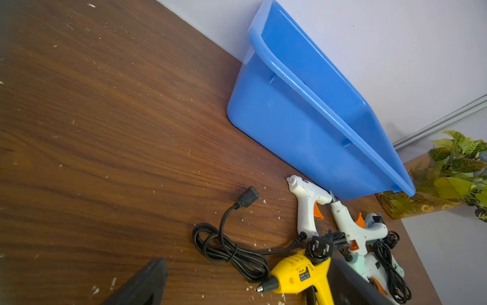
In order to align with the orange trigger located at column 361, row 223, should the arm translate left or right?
Right
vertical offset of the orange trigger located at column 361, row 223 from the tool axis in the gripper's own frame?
0.169 m down
